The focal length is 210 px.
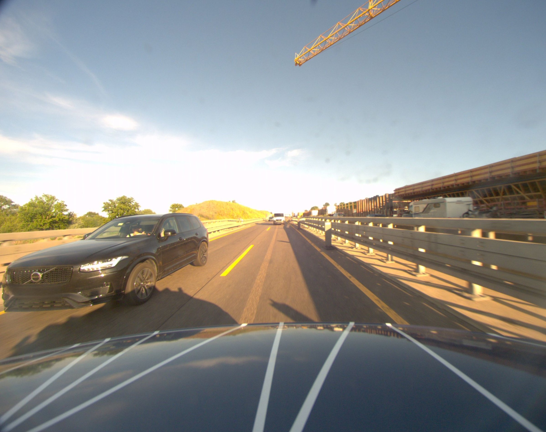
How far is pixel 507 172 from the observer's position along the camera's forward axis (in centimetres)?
1654

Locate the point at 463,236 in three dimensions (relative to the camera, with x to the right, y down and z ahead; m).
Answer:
(3.21, 0.34, 3.34)

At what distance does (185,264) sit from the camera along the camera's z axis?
5794 mm

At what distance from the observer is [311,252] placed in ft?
30.3

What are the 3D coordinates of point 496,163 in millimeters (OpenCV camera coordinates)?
(19774, -4657, 17457)

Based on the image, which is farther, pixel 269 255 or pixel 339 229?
pixel 339 229

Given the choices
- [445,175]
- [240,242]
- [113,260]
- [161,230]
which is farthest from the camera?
[445,175]

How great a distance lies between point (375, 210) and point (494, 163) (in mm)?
23887

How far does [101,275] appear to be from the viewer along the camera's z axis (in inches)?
137

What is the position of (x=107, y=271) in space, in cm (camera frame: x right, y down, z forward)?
(-277, 92, 362)

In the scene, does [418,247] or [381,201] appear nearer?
[418,247]

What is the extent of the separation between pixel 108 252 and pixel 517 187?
1252 inches

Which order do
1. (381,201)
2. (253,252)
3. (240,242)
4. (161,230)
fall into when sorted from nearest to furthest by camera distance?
(161,230) → (253,252) → (240,242) → (381,201)

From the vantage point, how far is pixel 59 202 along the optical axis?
83308mm

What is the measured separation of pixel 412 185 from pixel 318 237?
2317 cm

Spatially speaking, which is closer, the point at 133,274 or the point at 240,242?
the point at 133,274

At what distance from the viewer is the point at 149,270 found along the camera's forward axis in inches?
172

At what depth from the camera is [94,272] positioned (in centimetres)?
343

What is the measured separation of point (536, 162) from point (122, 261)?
82.5 feet

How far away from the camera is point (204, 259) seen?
716 centimetres

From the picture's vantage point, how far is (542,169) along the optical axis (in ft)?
47.3

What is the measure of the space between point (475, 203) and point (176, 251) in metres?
20.0

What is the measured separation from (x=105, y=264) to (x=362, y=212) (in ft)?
165
